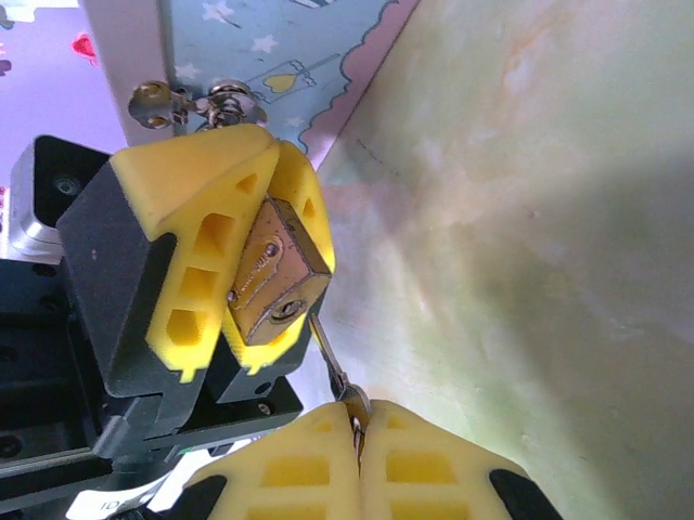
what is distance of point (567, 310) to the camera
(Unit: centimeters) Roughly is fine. 7 cm
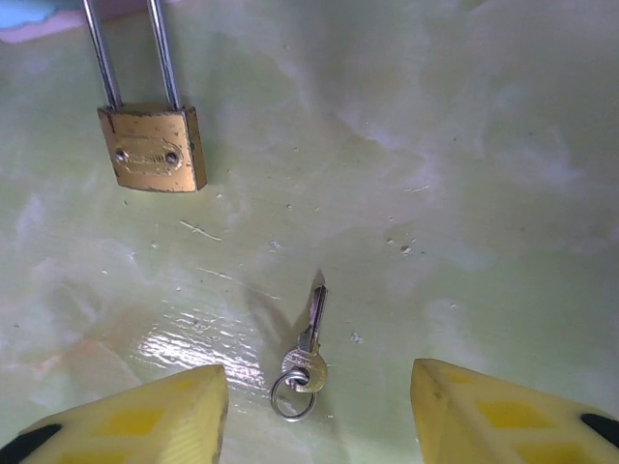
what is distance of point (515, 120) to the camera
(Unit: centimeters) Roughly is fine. 11 cm
